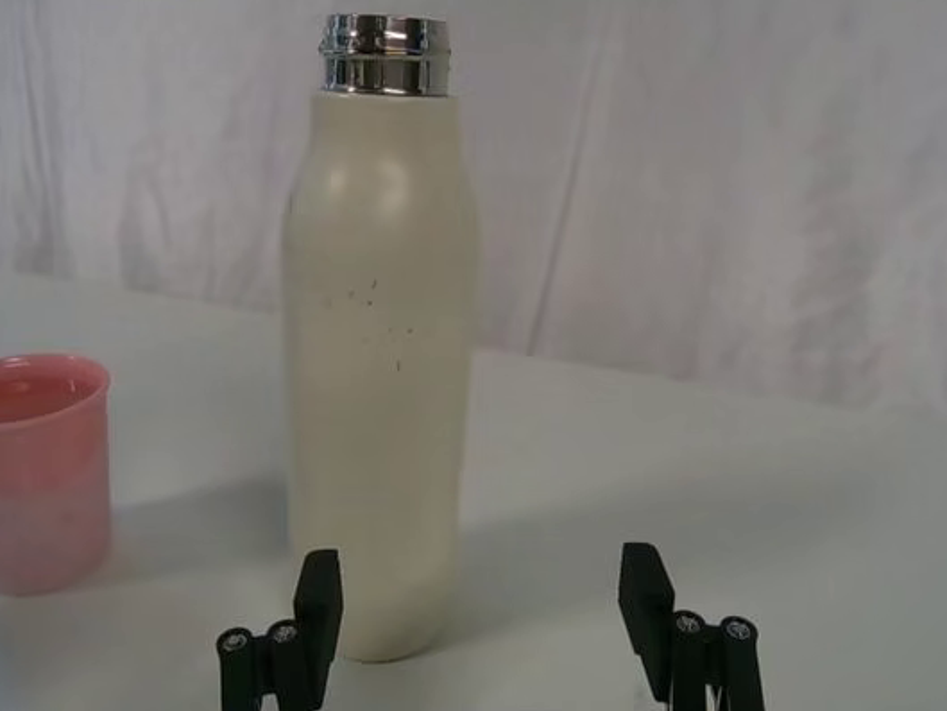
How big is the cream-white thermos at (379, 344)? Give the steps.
Real size ≈ 22.4 cm
Edges: (379, 13), (379, 661)
Apparent size = 661 - 13 = 648 px
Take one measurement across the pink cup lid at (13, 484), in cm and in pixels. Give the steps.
Real size ≈ 10.0 cm
Edges: (11, 357), (15, 595)
Apparent size = √((15 - 11)² + (595 - 357)²) = 238 px
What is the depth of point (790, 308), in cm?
55.7
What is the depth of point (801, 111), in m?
0.511
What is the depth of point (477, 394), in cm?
49.0
